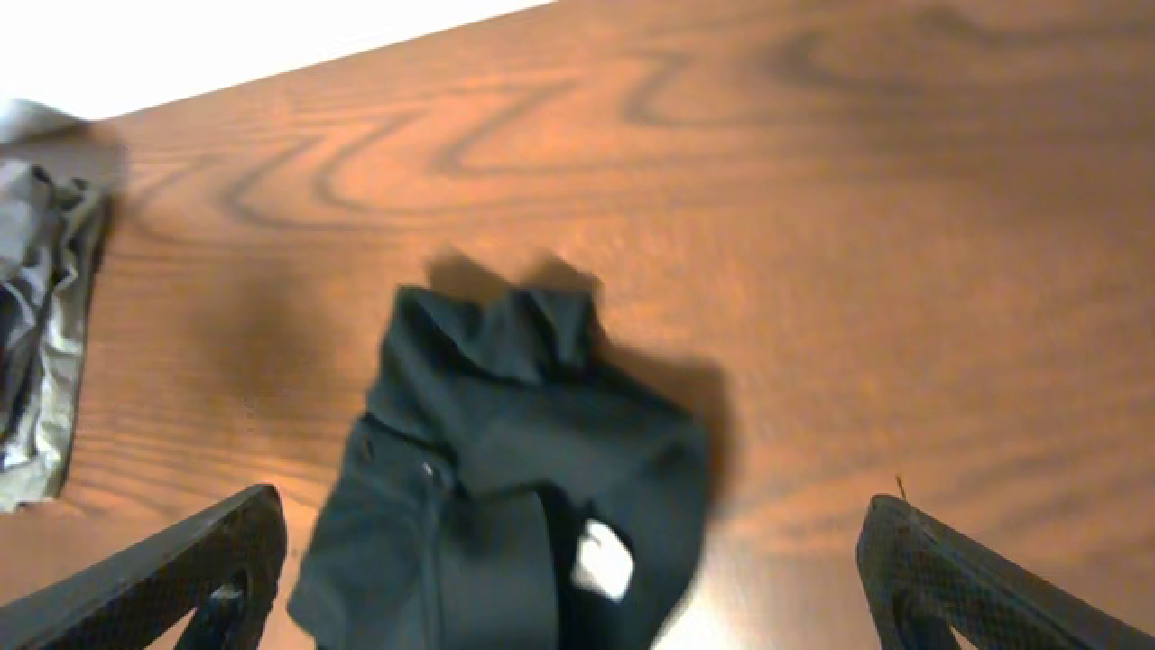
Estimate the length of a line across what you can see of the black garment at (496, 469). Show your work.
True size ≈ 18.9 cm
Edge pixels: (343, 469), (706, 469)
Apparent size = 706 - 343 = 363 px
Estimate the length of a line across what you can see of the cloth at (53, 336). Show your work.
True size ≈ 25.5 cm
Edge pixels: (53, 183), (53, 495)
Apparent size = 495 - 183 = 312 px
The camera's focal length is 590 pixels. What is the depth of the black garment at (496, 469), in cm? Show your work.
Depth = focal length * true size / apparent size = 590 * 18.9 / 363 = 30.7 cm
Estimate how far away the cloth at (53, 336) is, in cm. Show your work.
Depth = focal length * true size / apparent size = 590 * 25.5 / 312 = 48.2 cm
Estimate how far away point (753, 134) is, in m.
0.335
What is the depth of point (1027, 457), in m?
0.271
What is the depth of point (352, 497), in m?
0.304
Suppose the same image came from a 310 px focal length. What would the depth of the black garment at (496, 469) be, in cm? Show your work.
Depth = focal length * true size / apparent size = 310 * 18.9 / 363 = 16.1 cm
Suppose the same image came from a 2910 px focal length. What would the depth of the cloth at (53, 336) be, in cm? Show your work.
Depth = focal length * true size / apparent size = 2910 * 25.5 / 312 = 237.8 cm
